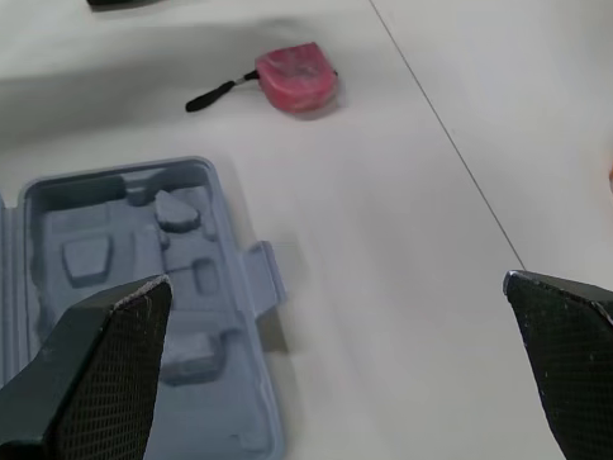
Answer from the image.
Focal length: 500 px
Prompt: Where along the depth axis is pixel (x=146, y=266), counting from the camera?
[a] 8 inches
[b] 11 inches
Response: [b]

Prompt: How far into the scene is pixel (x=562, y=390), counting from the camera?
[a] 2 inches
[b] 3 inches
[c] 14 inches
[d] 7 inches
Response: [b]

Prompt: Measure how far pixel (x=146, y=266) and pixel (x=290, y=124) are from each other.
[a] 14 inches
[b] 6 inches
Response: [b]

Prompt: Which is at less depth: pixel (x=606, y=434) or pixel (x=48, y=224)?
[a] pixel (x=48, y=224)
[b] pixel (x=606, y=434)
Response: [b]

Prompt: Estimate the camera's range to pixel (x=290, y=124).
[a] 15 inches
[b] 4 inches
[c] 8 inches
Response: [a]

